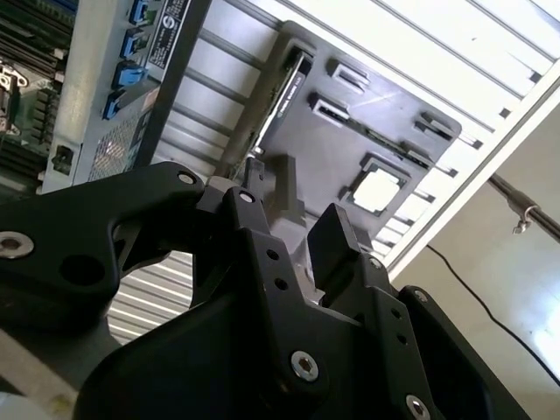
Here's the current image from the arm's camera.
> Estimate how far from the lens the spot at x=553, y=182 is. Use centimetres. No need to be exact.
136 centimetres.
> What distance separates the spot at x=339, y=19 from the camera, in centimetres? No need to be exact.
32 centimetres.
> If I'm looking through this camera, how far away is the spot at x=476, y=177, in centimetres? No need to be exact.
40 centimetres.
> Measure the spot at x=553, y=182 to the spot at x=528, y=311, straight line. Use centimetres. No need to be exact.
79 centimetres.
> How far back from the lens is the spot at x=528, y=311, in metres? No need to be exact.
1.77 metres.
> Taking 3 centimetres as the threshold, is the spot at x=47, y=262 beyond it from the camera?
Yes.
